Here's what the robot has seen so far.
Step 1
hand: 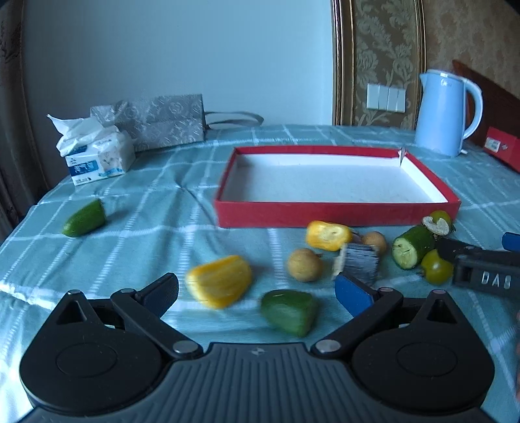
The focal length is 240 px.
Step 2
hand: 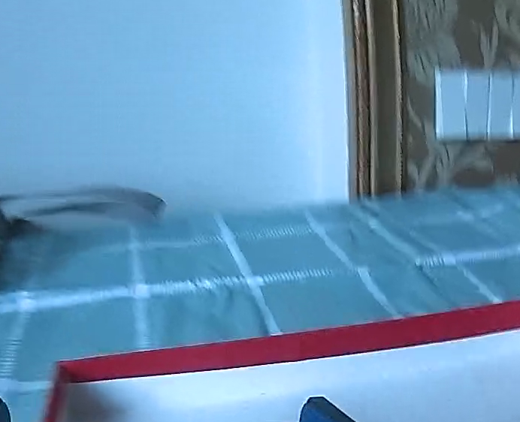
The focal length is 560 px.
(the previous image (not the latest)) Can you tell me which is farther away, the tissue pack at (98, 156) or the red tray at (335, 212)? It would be the tissue pack.
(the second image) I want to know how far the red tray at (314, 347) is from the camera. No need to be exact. About 12 inches from the camera.
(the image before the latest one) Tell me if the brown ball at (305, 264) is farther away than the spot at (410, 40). no
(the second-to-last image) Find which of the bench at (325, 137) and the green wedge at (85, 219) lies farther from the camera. My answer is the bench.
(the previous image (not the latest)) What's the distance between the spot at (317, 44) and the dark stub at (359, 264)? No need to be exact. It's about 31 inches.
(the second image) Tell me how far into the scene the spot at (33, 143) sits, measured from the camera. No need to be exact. 26 inches.
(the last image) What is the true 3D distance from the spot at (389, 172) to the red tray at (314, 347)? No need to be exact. Looks like 18 inches.
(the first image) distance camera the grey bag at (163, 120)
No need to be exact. 20 inches or so.
